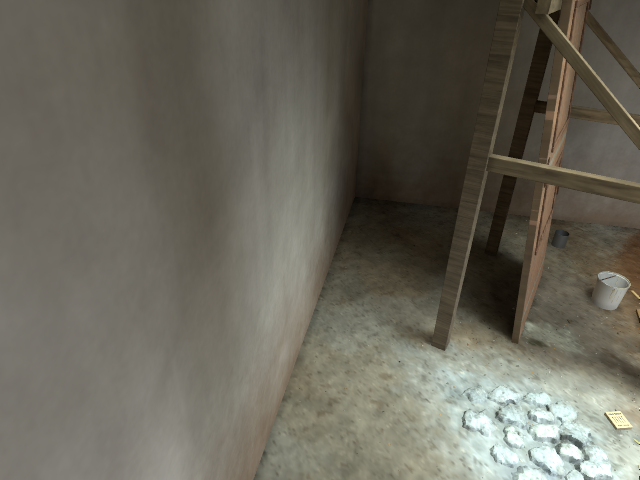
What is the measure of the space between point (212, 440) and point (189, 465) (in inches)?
5.79

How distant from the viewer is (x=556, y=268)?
10.634 feet

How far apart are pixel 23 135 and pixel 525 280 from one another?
234.6cm

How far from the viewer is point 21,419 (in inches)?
23.89

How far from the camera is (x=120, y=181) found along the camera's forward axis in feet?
2.459

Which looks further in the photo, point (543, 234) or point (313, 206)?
point (543, 234)

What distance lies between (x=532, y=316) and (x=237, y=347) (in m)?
2.063

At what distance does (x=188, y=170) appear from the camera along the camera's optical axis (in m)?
0.975

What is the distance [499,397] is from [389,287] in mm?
995

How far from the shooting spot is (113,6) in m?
0.679

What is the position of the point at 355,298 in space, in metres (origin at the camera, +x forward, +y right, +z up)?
(2.902, 0.227, -0.374)

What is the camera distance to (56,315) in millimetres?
645

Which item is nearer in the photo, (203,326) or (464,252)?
(203,326)

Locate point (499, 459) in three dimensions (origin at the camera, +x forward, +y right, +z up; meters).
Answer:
(1.952, 0.772, -0.944)

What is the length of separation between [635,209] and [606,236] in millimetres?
348

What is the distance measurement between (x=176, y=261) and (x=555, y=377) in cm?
218.2

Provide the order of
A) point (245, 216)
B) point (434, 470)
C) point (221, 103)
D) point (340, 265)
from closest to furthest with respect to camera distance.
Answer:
1. point (221, 103)
2. point (245, 216)
3. point (434, 470)
4. point (340, 265)

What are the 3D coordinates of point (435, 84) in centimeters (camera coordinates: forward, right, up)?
(354.5, 90.2, 121.5)

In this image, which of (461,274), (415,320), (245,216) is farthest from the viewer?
(415,320)

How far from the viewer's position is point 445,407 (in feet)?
7.198

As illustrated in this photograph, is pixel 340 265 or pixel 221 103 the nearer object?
pixel 221 103

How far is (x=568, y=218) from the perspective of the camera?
151.62 inches

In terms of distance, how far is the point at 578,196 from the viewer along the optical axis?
12.272 ft
